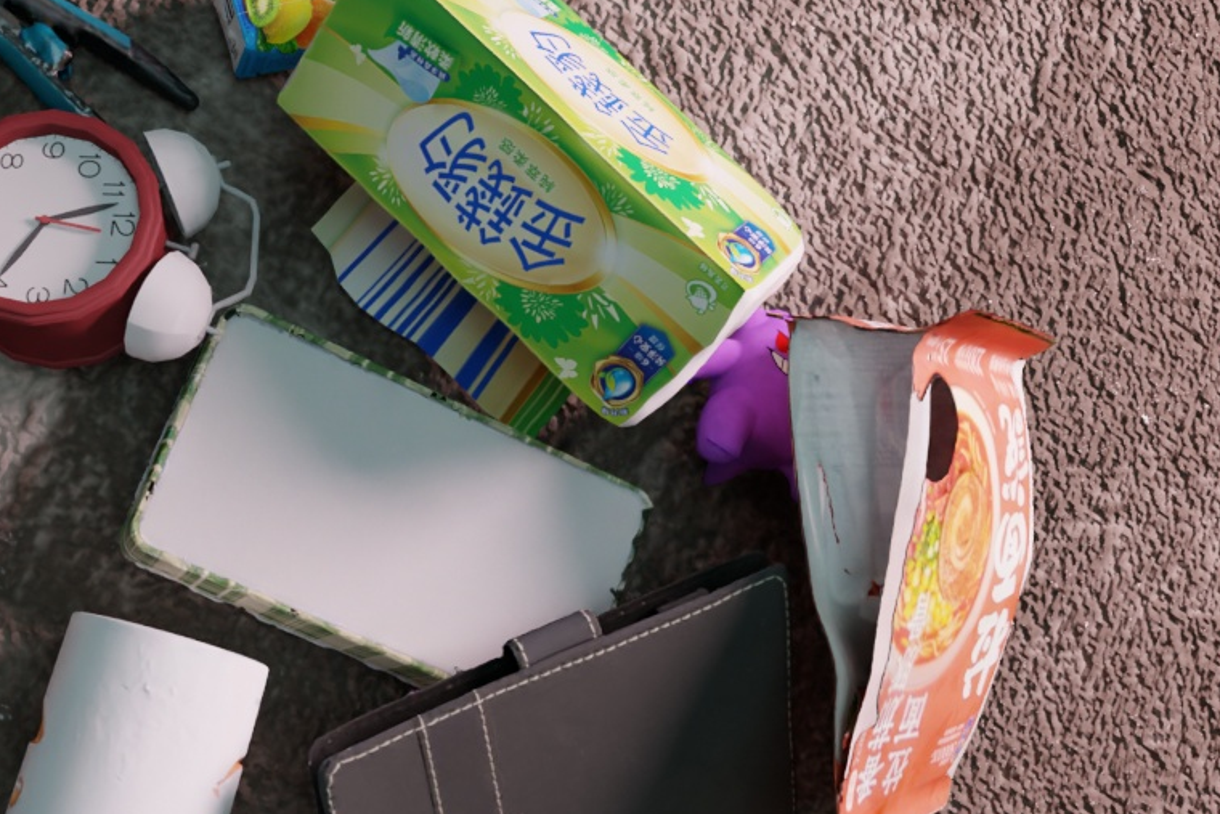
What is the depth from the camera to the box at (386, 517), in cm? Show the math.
Opposite edges: (178, 406), (614, 604)
Physical size across the view ≈ 20.1 cm
Size in pixels = √((614 − 178)² + (604 − 406)²) = 479 px
Focal length ≈ 1470 px
Distance from the camera = focal length × physical size ÷ size in pixels = 1470 × 20.1 ÷ 479 = 61.7 cm
